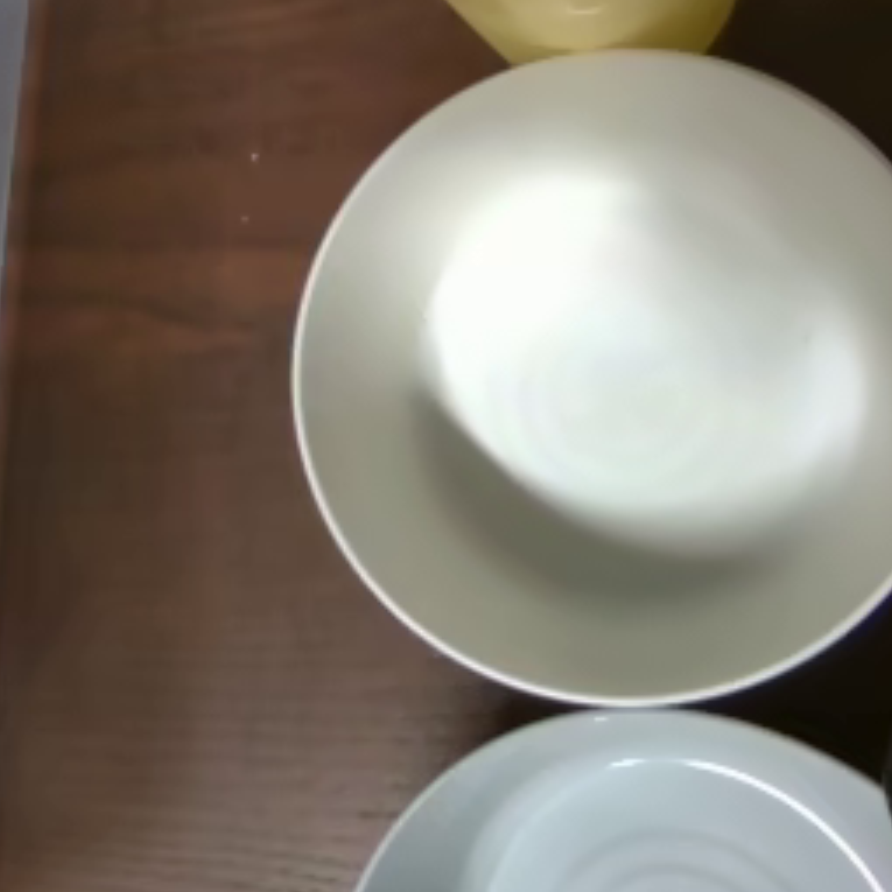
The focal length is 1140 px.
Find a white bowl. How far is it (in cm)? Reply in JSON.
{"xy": [634, 355], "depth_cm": 24.5}
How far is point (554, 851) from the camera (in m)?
0.234
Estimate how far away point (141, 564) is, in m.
0.280
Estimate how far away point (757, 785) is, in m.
0.221
